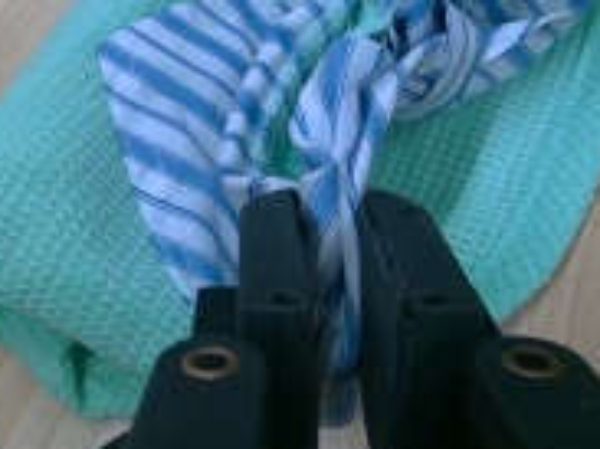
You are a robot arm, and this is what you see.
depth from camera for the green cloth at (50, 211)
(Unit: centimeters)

About 13.7 centimeters.

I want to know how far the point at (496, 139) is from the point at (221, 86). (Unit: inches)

Best guess: 2.4 inches.

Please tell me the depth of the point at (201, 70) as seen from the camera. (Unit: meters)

I'd estimate 0.141 meters.

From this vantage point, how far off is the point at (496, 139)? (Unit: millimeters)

About 156 millimeters from the camera.

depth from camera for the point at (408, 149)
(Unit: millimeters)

Maybe 156 millimeters.

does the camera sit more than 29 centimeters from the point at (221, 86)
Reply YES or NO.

NO

